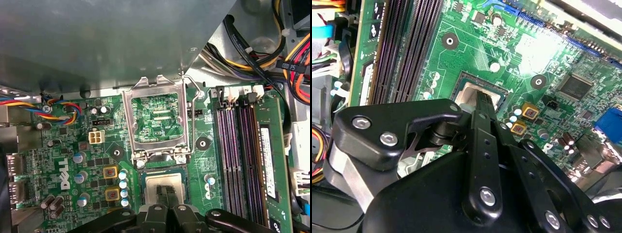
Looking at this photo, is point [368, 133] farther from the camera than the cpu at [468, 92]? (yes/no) No.
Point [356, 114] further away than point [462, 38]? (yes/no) No.
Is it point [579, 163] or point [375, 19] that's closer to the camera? Point [375, 19].
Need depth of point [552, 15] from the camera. Approx. 70 millimetres.
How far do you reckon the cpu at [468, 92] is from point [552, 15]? Approx. 92 millimetres.
